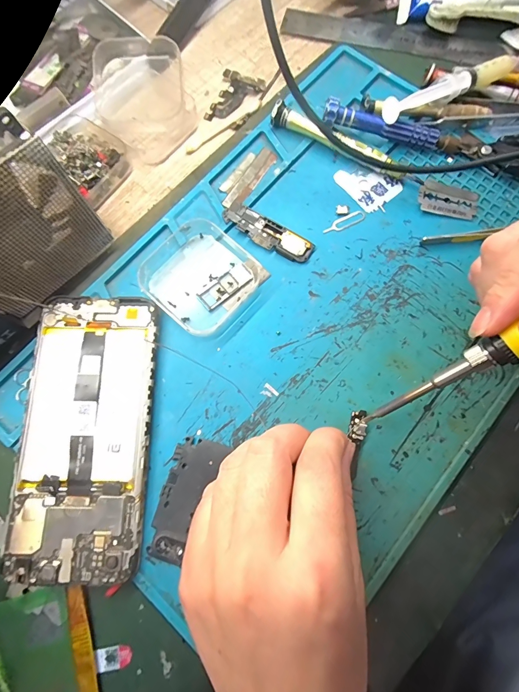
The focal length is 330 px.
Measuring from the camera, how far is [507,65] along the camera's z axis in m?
0.24

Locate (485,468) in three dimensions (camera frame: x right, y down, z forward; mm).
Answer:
(135, 73, 195)

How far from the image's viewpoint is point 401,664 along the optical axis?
0.17 metres

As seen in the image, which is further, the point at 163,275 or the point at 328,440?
the point at 163,275

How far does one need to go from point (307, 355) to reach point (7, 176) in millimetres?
179

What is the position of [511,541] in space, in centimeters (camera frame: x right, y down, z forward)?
(24.0, 18.6, 31.2)

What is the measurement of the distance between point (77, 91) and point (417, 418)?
0.35 metres

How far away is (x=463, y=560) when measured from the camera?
7.18 inches

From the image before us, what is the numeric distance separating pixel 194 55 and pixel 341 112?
146mm

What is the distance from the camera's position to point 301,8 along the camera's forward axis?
282 millimetres

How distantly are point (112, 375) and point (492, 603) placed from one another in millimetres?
354

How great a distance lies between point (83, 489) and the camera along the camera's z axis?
18.5 centimetres

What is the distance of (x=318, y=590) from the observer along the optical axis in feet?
0.37

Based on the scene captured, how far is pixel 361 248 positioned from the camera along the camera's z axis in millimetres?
227

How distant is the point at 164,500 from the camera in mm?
189

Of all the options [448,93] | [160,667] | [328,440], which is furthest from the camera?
[448,93]

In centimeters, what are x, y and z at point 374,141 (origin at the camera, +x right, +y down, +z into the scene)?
(8.4, -15.0, 24.1)

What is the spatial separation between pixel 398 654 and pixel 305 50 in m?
0.42

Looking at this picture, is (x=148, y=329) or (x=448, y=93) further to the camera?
(x=448, y=93)

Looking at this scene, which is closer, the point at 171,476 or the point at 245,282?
the point at 171,476

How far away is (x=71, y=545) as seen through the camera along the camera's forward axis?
0.18 m

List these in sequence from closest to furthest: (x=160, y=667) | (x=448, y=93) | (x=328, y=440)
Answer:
(x=328, y=440) → (x=160, y=667) → (x=448, y=93)

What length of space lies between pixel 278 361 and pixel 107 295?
0.400 feet
